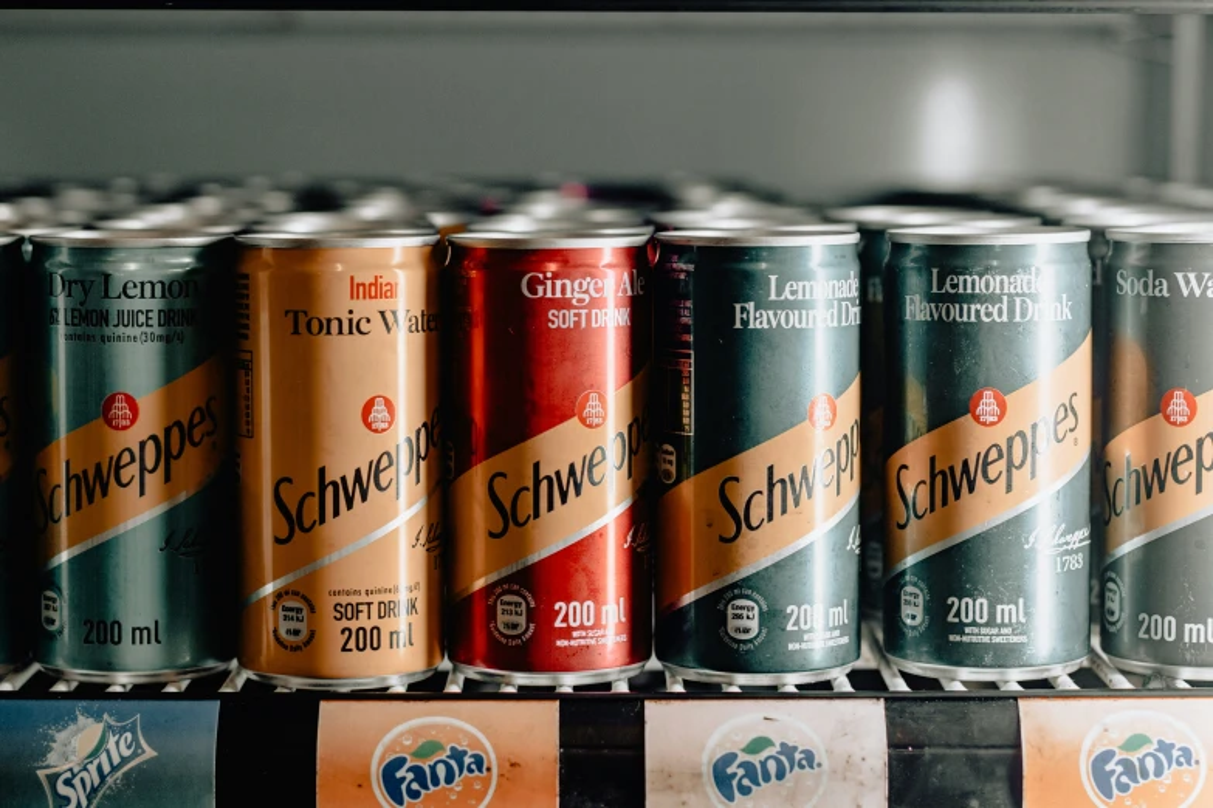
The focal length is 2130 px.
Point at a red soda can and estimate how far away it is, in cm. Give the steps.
Location: (549, 457)
Edge pixels: (549, 234), (549, 683)
Size in the image = 683 - 234 = 449 px
Physical size ≈ 11.0 cm
Distance = focal length · physical size / size in the image = 2130 · 11.0 / 449 = 52.2 cm
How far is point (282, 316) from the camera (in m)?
0.515
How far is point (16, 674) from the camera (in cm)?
55.5
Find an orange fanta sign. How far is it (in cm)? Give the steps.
Location: (437, 756)
Edge pixels: (319, 756), (558, 753)
Size in the image = √((558 - 319)² + (756 - 753)²) = 239 px
Physical size ≈ 5.7 cm
Distance = focal length · physical size / size in the image = 2130 · 5.7 / 239 = 50.8 cm
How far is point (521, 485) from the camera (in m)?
0.521
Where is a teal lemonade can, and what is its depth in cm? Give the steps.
Location: (756, 455)
Edge pixels: (756, 232), (759, 681)
Size in the image = √((759 - 756)² + (681 - 232)²) = 449 px
Physical size ≈ 11.0 cm
Distance = focal length · physical size / size in the image = 2130 · 11.0 / 449 = 52.2 cm
